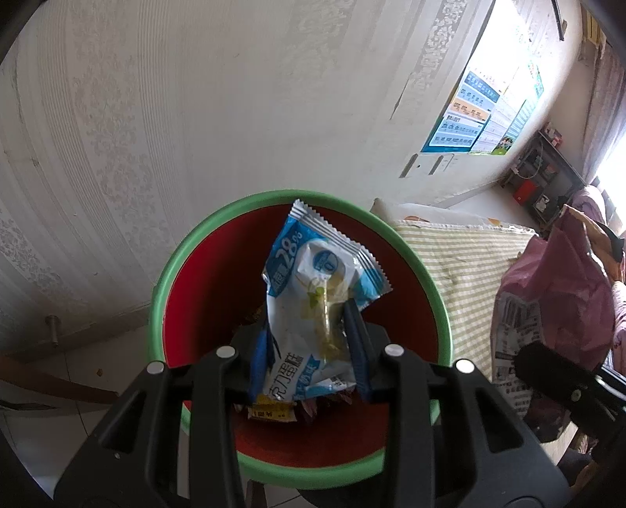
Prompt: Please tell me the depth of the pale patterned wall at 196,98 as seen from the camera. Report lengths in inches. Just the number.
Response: 8.7

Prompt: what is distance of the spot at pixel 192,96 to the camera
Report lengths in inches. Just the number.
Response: 8.5

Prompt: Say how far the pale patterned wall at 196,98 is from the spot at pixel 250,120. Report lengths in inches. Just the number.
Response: 3.4

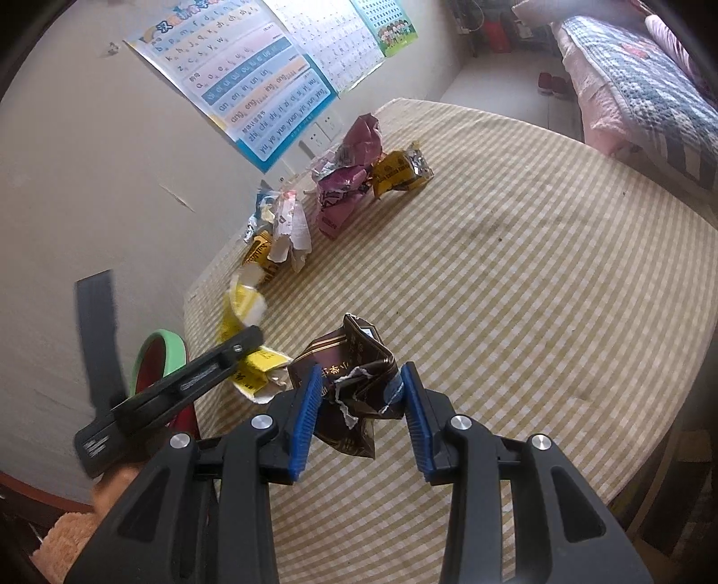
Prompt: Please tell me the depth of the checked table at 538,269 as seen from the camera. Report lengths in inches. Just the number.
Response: 6.7

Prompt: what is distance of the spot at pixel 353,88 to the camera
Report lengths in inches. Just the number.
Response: 29.8

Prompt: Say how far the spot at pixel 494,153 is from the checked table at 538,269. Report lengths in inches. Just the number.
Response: 6.0

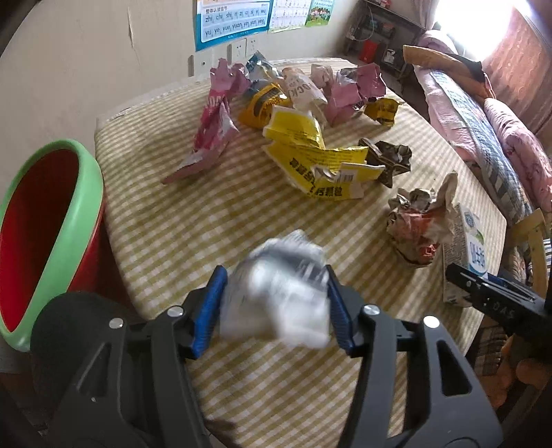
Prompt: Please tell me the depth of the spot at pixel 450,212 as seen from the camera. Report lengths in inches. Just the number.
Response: 4.6

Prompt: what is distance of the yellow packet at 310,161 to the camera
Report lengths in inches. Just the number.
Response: 6.4

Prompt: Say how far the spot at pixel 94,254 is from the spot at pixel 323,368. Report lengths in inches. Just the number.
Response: 7.8

